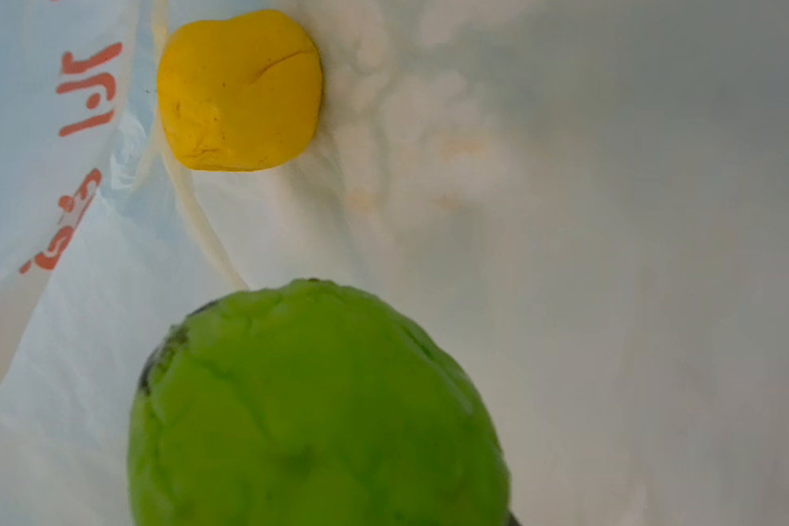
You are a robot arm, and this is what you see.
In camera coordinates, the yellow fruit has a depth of twenty-four centimetres.
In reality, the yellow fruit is eight centimetres wide.
